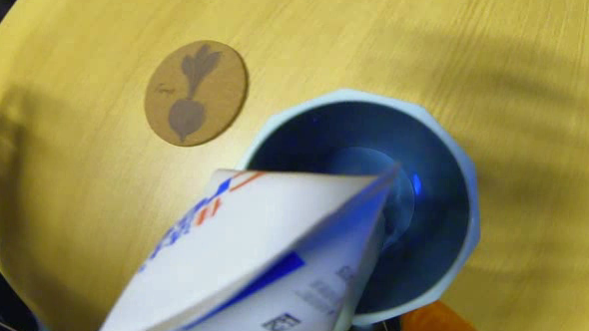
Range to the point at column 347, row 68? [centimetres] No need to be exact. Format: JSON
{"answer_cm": 19}
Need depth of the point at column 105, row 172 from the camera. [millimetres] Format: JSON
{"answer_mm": 222}
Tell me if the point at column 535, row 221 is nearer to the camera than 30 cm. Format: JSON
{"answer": true}
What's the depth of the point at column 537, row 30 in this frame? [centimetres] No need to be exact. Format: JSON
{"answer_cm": 17}
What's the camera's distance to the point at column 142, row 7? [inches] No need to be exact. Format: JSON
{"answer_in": 9}
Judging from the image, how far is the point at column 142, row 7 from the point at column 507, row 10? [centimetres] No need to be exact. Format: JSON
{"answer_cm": 31}
